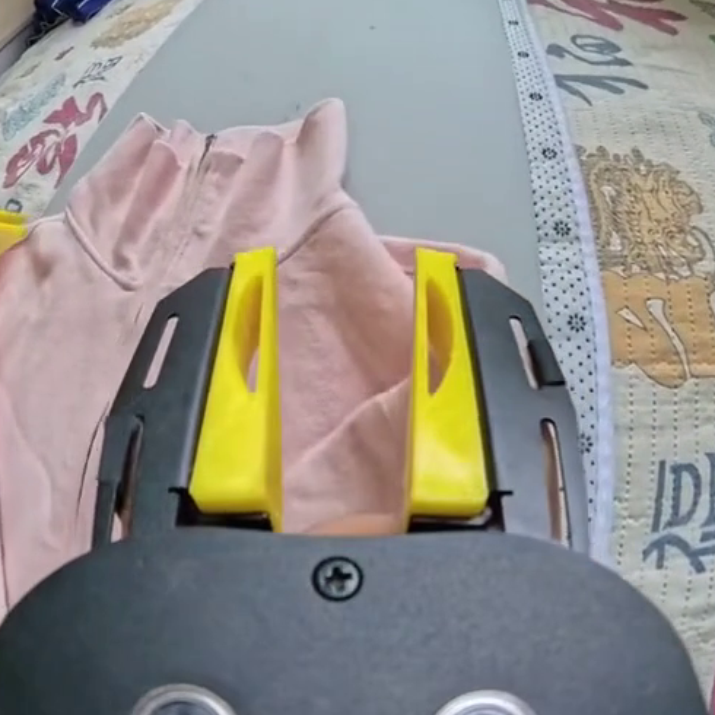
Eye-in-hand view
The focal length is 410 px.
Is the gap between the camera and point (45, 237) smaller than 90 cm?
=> yes
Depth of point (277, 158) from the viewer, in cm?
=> About 34.0 cm.
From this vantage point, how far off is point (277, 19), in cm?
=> It's about 48.4 cm away.
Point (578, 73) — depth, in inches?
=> Maybe 13.5 in.
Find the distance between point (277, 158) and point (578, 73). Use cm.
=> Looks like 34.5 cm.
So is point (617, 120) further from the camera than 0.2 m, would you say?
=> yes
